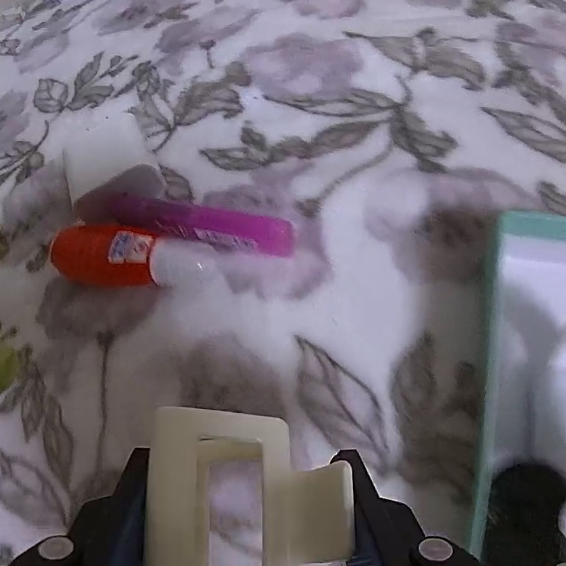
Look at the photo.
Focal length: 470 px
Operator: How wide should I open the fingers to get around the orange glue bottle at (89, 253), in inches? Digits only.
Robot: 1.0
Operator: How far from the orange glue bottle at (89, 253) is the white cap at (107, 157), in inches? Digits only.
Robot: 1.8
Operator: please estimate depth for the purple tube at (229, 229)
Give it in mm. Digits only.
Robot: 181
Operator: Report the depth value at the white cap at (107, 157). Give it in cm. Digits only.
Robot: 19.4
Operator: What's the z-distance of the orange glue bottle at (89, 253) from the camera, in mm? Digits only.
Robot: 188
